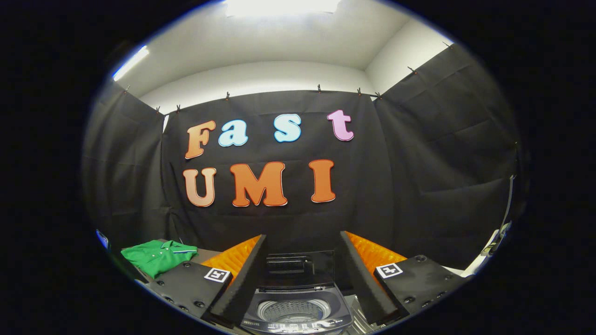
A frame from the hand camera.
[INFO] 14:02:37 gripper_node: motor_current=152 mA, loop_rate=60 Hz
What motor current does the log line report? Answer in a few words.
152 mA
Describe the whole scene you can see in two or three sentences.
Through a round fisheye view, I see a room corner draped in black fabric, with colourful letters on the back wall and bright lights overhead. A green cloth lies at the lower left. My two gripper jaws, with orange parts and black-and-white square markers, are at the bottom.
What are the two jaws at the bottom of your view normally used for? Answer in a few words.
Gripping and holding objects
Guess how far the point @ (205, 253) is from the lens.
It's 427 mm away.
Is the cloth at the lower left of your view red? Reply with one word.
No
Depth to point (321, 246), please.
It's roughly 978 mm from the lens.
